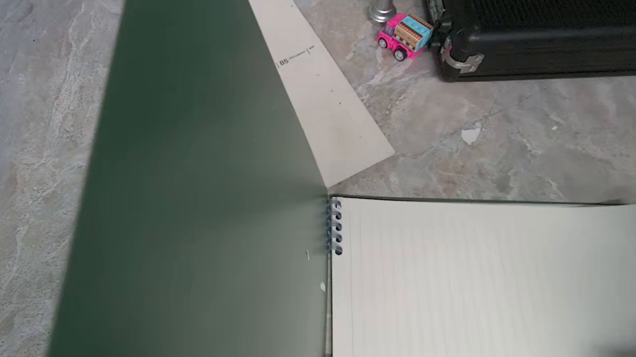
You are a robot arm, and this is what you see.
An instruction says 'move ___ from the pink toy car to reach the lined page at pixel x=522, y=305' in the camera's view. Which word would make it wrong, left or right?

left

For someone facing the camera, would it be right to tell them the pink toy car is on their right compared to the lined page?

yes

